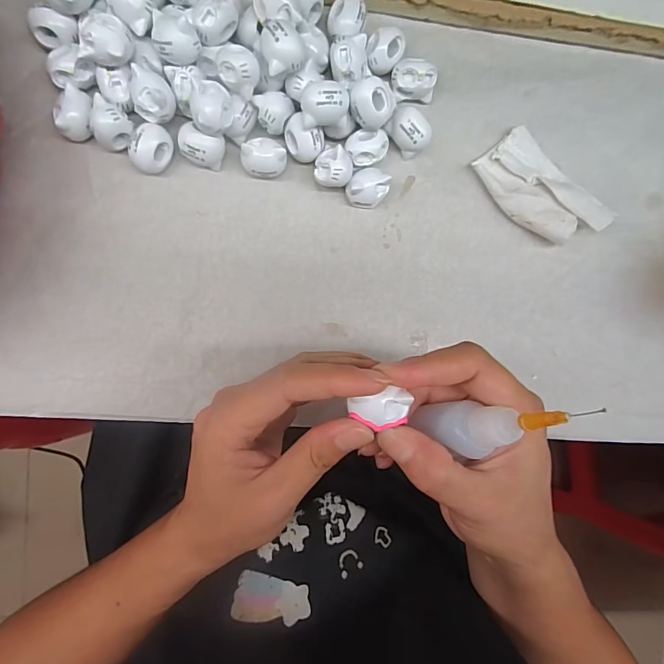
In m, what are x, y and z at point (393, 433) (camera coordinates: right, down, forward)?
(0.025, 0.041, 0.171)

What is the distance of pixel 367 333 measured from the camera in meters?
0.263

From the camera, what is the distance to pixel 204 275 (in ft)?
0.819

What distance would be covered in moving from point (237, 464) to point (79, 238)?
16.7cm

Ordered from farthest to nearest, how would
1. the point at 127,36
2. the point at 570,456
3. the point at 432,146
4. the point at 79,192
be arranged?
the point at 570,456, the point at 432,146, the point at 79,192, the point at 127,36

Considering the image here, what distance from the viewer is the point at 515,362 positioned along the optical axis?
0.270 metres

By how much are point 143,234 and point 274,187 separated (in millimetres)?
82

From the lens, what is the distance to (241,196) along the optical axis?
251 mm

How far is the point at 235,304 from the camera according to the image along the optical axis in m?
0.252

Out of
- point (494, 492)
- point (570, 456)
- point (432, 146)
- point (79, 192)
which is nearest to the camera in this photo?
point (494, 492)

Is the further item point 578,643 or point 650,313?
point 650,313

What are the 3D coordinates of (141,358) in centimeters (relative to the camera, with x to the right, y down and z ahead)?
(-11.2, 1.6, 24.4)

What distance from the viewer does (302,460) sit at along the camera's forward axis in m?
0.174

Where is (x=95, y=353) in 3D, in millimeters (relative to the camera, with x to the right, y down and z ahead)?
(-138, 13, 242)

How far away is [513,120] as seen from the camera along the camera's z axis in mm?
269

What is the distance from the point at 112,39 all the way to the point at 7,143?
0.087 m

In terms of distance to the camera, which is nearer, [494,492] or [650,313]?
[494,492]

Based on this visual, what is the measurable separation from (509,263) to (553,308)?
4.0 cm

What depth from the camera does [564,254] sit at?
0.275m

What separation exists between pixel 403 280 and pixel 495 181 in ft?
0.265

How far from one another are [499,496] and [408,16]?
0.878ft

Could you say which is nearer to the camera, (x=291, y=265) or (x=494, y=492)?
(x=494, y=492)

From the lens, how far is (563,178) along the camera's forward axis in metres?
0.269
